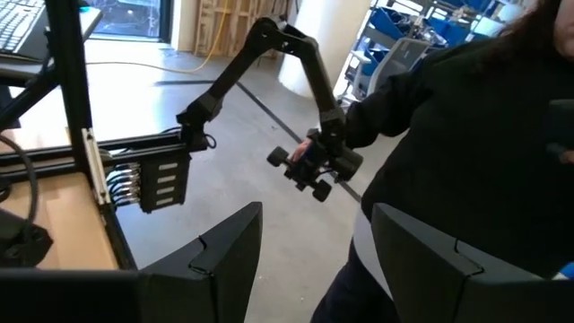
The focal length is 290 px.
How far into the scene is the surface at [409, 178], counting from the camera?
0.584 metres.

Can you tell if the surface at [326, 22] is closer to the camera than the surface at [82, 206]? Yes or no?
No.

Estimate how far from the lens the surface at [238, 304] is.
0.077 metres.

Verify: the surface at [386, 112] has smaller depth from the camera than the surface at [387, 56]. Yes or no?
Yes.

